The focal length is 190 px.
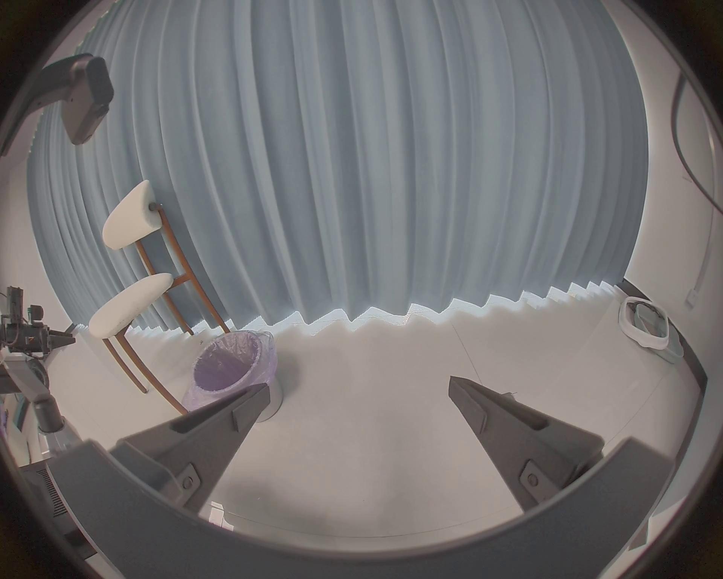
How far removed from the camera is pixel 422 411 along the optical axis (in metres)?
0.523

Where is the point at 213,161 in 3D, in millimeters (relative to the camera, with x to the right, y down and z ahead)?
(-505, -437, 492)

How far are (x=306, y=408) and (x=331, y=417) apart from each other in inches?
3.64

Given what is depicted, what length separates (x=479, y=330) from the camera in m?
0.758

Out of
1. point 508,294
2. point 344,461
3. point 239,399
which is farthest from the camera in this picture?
point 508,294

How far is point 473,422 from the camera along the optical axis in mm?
72

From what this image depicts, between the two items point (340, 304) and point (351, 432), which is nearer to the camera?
point (351, 432)

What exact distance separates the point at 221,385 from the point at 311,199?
2.234 ft

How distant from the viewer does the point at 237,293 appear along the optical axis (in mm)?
828

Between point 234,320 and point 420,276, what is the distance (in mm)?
899

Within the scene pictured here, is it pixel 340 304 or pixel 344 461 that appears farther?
pixel 340 304

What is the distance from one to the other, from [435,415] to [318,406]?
372mm

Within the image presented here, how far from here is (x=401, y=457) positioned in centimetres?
41.7

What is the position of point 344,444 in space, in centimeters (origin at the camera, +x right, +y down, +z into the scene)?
(-4.6, 44.2, 46.4)

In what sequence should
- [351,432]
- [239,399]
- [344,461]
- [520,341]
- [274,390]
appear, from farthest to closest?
[520,341], [274,390], [351,432], [344,461], [239,399]

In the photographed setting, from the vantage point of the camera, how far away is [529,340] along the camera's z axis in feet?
2.175

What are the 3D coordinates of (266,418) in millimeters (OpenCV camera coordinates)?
(-305, 420, 524)

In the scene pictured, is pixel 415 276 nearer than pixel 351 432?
No

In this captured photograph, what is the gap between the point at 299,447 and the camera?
0.460m

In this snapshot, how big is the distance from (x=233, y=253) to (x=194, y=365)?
1.418ft

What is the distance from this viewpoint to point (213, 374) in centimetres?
47.1

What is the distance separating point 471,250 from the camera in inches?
27.82

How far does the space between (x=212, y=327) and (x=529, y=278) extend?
169.5 centimetres
